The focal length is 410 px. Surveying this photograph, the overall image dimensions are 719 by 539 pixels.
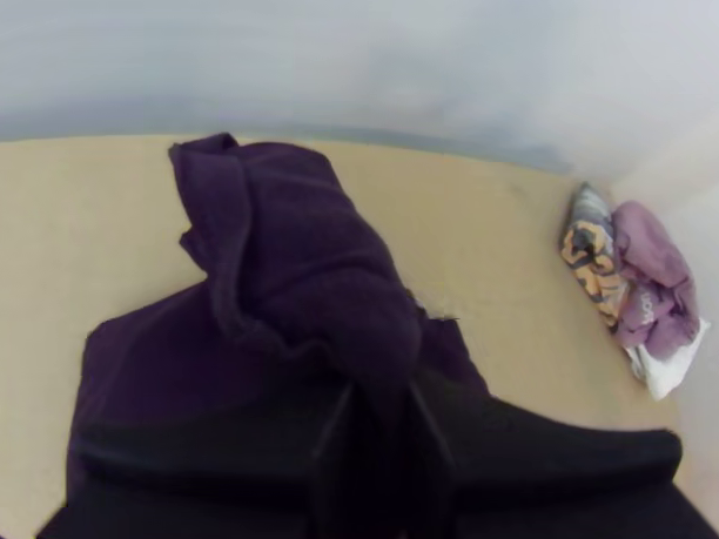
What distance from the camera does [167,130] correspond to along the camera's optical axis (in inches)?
13.65

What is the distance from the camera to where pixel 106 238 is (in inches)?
10.34

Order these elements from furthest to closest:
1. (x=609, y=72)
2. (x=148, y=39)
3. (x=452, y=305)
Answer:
(x=609, y=72) > (x=452, y=305) > (x=148, y=39)

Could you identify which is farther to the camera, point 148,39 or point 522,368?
point 522,368

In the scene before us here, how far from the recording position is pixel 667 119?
0.598 m

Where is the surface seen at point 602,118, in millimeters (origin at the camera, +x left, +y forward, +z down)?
(-399, 551, -252)

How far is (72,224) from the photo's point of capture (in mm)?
253

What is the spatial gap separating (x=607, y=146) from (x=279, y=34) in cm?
66.1

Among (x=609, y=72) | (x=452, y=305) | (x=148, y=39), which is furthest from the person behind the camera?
(x=609, y=72)

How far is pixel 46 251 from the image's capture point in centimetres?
23.7

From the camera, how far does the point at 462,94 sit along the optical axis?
1.408 ft

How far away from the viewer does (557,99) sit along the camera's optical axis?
47.8 cm

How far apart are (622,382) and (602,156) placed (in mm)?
478

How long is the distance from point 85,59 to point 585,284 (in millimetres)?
603

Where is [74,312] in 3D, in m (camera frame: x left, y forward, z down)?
(0.202, 0.234, 0.031)

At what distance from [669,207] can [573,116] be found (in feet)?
2.104

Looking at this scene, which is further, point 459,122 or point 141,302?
point 459,122

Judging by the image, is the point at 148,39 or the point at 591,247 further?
the point at 591,247

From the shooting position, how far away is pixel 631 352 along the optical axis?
0.465 meters

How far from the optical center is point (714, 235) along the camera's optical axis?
0.812 meters

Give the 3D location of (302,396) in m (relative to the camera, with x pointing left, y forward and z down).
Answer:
(0.011, 0.076, 0.025)

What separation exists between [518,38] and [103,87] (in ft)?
1.323

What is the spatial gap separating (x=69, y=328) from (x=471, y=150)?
1.750 feet
